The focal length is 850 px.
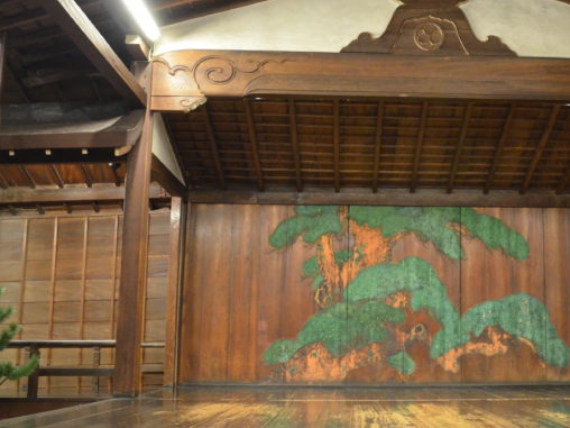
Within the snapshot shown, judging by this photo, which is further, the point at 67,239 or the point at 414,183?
the point at 67,239

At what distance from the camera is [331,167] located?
33.6ft

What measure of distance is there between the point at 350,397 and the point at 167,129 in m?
3.66

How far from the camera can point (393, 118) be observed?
367 inches

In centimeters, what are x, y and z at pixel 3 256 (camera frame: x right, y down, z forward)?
(-402, 60, 1283)

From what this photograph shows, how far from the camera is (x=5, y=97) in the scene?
8.66 m

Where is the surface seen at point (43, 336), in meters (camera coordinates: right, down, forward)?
(-3.38, 1.72, 12.54)

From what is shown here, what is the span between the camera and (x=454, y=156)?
32.4 feet

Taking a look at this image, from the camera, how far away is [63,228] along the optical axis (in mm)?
12664

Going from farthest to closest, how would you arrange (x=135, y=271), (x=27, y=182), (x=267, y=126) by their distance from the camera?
(x=27, y=182)
(x=267, y=126)
(x=135, y=271)

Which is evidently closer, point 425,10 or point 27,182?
point 425,10

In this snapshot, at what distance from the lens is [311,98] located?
348 inches

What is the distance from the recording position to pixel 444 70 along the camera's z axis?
826cm

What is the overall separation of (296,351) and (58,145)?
3.86 metres

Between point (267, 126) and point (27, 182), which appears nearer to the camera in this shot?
point (267, 126)

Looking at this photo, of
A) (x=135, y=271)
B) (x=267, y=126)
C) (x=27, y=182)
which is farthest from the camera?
(x=27, y=182)

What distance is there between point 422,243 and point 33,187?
5617 mm

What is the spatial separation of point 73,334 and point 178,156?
3.74 m

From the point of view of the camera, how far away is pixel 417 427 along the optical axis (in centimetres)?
507

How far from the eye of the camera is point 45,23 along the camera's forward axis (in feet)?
24.3

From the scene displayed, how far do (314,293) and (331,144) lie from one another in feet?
6.16

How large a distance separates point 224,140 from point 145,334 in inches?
138

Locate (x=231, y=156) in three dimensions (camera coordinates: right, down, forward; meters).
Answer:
(-0.62, -0.68, 10.12)
